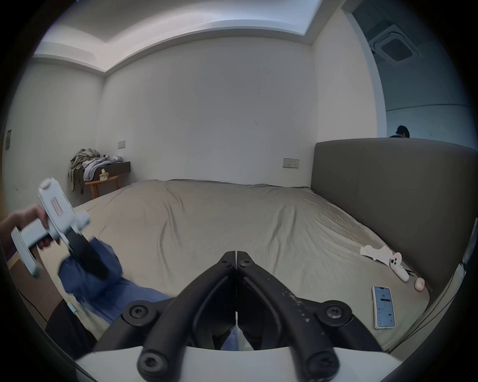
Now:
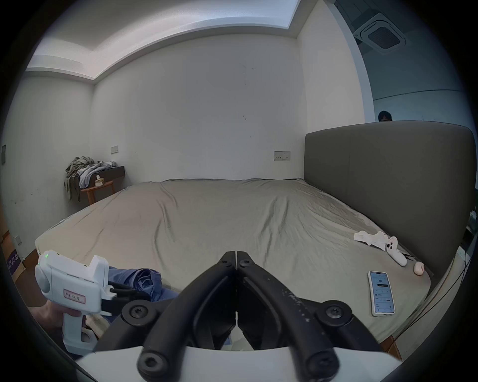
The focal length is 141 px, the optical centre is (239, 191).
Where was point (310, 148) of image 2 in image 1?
[319, 157]
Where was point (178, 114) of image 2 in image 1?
[188, 114]
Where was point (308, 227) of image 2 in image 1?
[315, 238]
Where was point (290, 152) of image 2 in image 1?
[299, 160]
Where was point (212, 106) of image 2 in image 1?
[223, 108]
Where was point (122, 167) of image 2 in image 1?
[128, 163]
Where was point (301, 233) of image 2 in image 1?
[309, 245]
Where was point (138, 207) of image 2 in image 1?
[143, 206]
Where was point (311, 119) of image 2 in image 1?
[322, 129]
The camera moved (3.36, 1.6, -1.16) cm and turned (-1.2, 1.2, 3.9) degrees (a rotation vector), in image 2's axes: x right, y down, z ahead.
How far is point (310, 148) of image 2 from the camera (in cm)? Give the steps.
Match in image 1: (319, 157)
Lens distortion: too large to triangulate
Depth ≈ 119.9 cm
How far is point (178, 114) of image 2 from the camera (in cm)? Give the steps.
Match in image 1: (188, 114)
Lens distortion: too large to triangulate
Depth ≈ 132.3 cm
